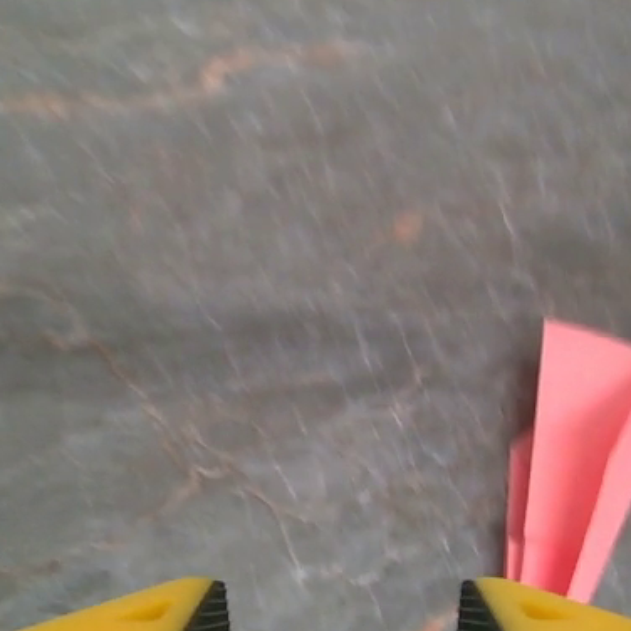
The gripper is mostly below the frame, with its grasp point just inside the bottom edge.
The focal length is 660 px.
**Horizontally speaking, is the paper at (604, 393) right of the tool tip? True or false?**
true

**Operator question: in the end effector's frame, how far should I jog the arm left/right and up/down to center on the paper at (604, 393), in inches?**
right by 4.9 inches; down by 3.1 inches

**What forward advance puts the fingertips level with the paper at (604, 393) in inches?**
8.3 inches

